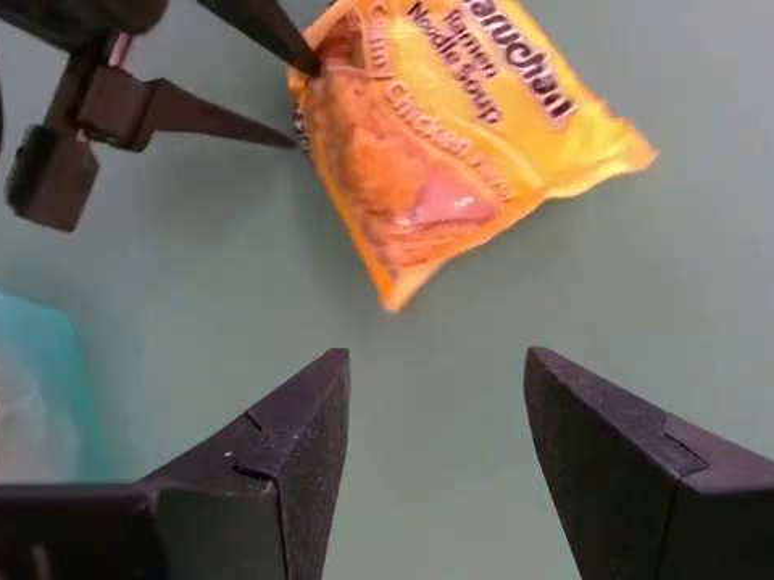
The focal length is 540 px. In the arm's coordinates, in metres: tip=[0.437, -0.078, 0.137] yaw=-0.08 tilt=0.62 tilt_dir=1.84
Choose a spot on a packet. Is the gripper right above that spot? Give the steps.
Packet: pixel (450, 145)
Going straight down, the gripper lands at: (498, 399)
Offset right in the image ≈ -0.012 m
Offset up in the image ≈ 0.100 m
Image right, in the arm's axes = (cos(yaw), sin(yaw)) = (cos(-0.08), sin(-0.08)) = (0.997, -0.080)
Image up, in the arm's axes = (-sin(yaw), cos(yaw)) = (0.080, 0.997)
Move = offset right × image right + offset up × image up = -0.012 × (0.997, -0.080) + 0.100 × (0.080, 0.997) = (-0.004, 0.101) m
Goal = tip + move = (0.437, -0.078) + (-0.004, 0.101) = (0.433, 0.023) m
Distance to move = √((-0.004)² + 0.101²) = 0.101 m
Lined up (within 0.02 m)? 0.101 ≥ 0.02, so no
